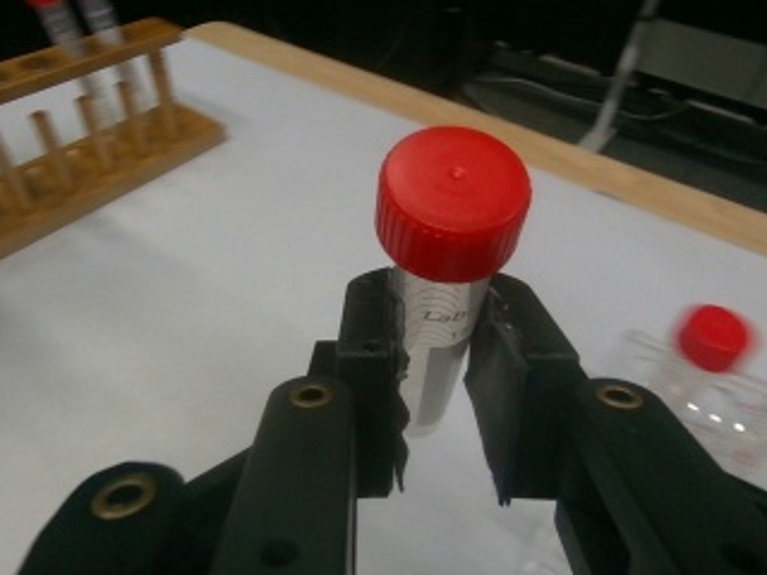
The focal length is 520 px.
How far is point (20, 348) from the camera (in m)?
0.289
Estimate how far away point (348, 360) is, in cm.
7.5
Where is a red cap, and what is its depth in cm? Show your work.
Location: (456, 188)
Opposite edges: (453, 128), (453, 281)
Span in pixels = 281 − 128 = 153 px
Physical span ≈ 2.2 cm
Depth = focal length × physical span / span in pixels = 520 × 2.2 / 153 = 7.5 cm
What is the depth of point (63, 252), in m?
0.341
